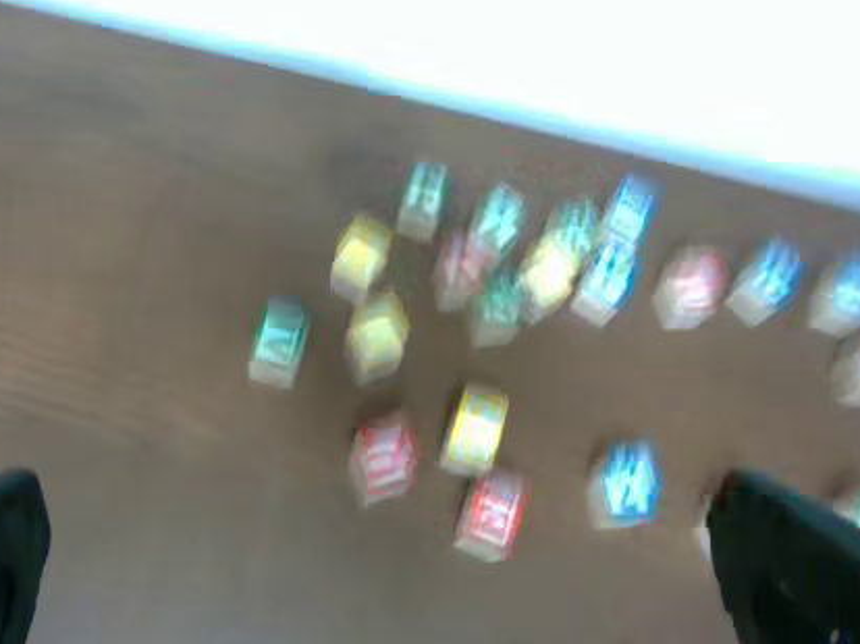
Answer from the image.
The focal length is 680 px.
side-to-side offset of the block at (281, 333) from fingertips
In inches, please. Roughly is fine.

left 2 inches

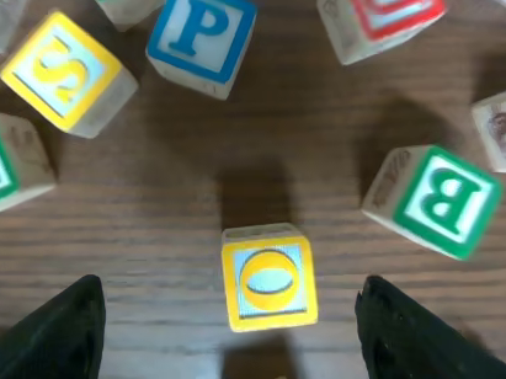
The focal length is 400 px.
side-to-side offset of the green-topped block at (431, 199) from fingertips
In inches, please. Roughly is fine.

right 3 inches

